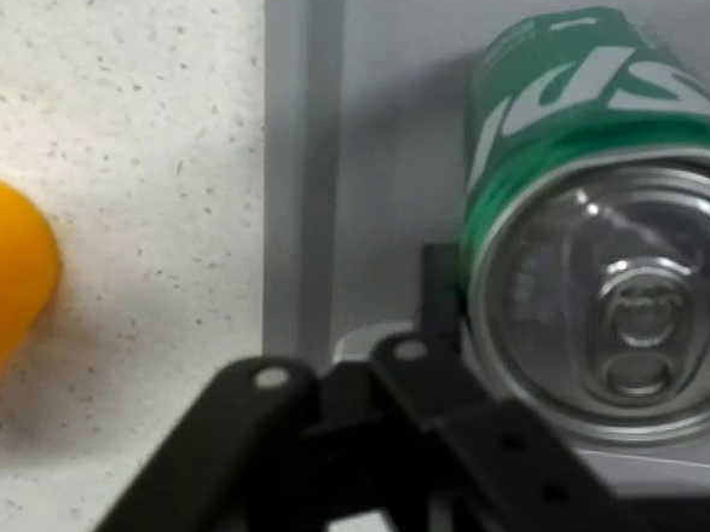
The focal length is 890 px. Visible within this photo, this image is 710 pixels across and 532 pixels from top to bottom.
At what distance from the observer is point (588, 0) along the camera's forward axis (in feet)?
0.798

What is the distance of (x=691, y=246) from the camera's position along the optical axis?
12.5 cm

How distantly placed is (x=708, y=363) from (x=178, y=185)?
0.653ft

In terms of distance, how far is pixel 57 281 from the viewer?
0.315 m

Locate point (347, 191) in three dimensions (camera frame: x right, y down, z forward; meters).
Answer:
(-0.002, -0.024, 0.283)

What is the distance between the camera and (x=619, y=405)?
13.7cm

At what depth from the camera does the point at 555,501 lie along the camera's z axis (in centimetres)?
8.8

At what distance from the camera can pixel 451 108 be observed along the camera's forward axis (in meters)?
0.265

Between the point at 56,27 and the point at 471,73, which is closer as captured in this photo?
the point at 471,73

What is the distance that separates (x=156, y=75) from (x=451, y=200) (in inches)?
3.87

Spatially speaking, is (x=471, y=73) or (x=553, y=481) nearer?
(x=553, y=481)

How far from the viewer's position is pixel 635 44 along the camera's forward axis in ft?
0.565

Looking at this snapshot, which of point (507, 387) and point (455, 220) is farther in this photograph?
point (455, 220)

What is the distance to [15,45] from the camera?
27.8 centimetres

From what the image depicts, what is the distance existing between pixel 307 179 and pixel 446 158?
4.5cm

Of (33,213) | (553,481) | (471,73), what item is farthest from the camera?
(33,213)

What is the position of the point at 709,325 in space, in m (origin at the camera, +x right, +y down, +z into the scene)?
(0.053, 0.009, 0.129)

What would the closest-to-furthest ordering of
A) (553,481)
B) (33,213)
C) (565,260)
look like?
1. (553,481)
2. (565,260)
3. (33,213)

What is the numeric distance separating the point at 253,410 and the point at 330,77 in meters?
0.169

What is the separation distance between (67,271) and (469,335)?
0.210m

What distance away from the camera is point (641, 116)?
12.8 cm

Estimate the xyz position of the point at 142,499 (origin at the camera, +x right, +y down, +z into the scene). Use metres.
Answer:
(-0.022, 0.025, 0.100)
